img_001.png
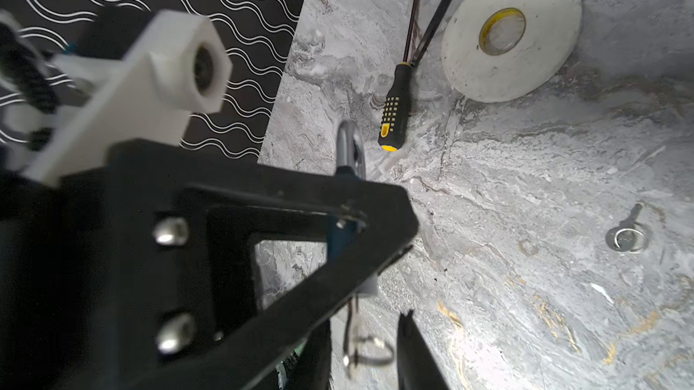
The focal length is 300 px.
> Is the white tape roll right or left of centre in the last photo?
right
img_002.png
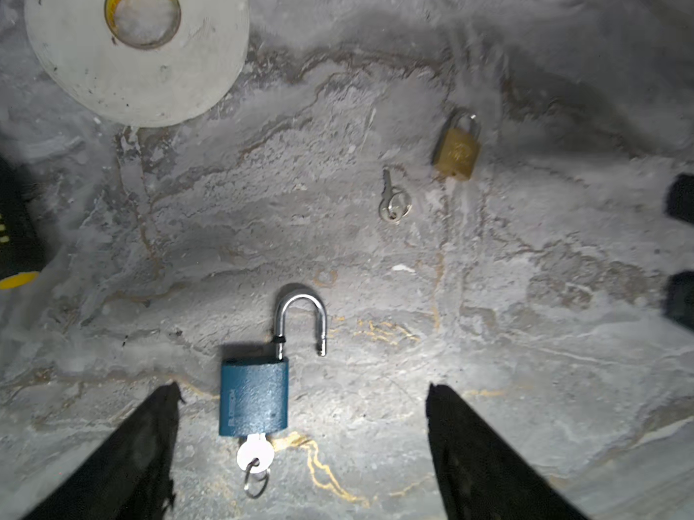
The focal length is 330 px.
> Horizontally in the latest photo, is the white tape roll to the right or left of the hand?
left
